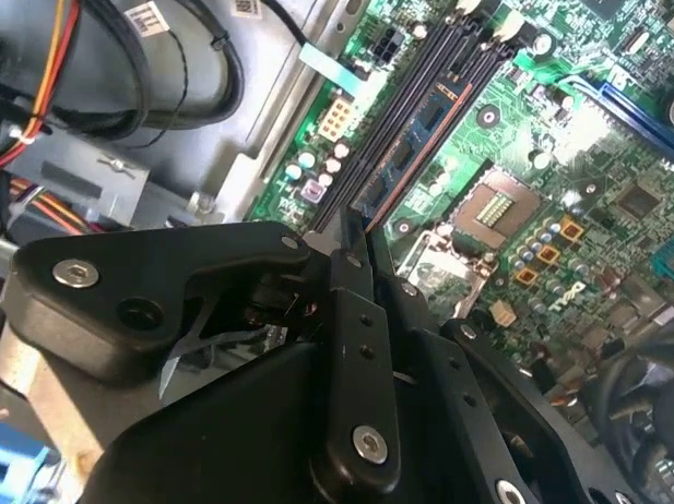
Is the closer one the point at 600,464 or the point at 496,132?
the point at 600,464

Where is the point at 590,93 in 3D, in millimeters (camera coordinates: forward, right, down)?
(199, 119, -74)

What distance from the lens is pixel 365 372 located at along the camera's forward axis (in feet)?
0.252

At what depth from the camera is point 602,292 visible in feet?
0.906

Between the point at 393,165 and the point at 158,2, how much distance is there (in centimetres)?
13.7

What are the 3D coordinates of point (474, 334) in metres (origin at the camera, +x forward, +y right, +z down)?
(0.117, 0.037, 0.022)

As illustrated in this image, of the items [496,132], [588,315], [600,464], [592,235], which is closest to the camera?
[600,464]

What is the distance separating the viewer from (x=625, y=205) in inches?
9.53

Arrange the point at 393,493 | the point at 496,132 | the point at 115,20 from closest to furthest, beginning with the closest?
the point at 393,493
the point at 115,20
the point at 496,132

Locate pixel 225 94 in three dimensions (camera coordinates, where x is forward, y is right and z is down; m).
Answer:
(0.226, -0.059, -0.083)

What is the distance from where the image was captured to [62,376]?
64 millimetres

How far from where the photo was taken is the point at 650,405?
21.6 centimetres

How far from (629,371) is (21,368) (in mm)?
271

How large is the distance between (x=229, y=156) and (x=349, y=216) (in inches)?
4.93

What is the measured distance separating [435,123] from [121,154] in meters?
0.149

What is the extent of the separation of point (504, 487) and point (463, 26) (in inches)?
7.31

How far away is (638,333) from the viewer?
27.4 cm

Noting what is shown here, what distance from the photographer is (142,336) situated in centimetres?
6.6

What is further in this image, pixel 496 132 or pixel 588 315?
pixel 588 315

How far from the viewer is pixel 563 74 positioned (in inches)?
8.16

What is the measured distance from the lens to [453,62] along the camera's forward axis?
200 mm

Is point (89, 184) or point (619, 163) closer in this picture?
point (89, 184)

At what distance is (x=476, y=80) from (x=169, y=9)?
0.151 metres
